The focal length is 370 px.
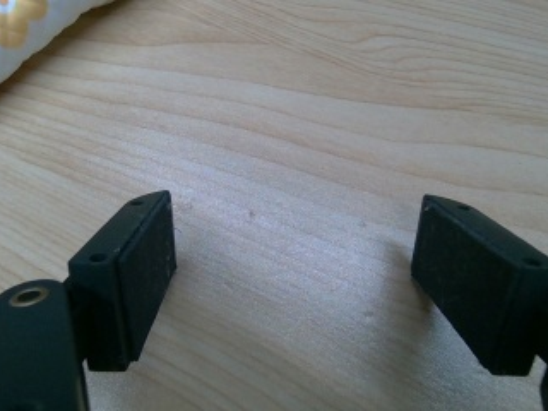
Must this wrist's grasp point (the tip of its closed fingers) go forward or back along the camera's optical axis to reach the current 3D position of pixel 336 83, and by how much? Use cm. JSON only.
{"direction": "forward", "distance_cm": 2.6}

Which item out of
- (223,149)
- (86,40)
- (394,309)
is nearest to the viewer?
(394,309)

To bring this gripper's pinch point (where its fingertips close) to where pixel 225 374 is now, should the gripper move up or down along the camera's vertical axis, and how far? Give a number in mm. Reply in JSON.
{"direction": "down", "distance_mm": 36}

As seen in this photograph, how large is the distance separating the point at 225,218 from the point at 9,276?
2.45 inches

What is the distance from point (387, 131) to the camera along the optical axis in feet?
0.423

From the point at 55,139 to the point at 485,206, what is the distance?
141 millimetres

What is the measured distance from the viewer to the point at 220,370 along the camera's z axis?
0.092 m

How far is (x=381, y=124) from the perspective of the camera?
13.0 centimetres

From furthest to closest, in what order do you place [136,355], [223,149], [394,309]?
[223,149]
[394,309]
[136,355]

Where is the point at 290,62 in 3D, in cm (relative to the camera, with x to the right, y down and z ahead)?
(0.6, -5.5, 14.3)

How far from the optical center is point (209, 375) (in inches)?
3.61

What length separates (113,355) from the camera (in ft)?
0.209

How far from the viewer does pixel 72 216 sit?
0.111 metres

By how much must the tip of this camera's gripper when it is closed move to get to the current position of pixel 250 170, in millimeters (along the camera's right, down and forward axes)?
(-13, -18, 7)

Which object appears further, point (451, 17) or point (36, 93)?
point (451, 17)

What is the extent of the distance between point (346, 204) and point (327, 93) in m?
0.046

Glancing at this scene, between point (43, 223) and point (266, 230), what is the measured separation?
0.218 feet

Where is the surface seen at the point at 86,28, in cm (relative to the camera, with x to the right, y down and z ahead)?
(-7.7, -7.3, 15.0)

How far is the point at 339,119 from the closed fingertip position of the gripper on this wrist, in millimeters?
44

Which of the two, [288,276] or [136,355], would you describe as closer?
[136,355]

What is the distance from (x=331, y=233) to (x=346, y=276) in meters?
0.013

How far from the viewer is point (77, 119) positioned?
0.128 metres

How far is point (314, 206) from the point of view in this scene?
0.376 feet

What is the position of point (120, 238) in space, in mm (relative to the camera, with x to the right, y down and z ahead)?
(-28, 6, 67)

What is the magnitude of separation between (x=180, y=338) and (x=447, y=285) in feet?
0.214

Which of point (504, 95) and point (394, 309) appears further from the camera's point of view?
point (504, 95)

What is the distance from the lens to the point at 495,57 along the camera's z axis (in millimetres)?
148
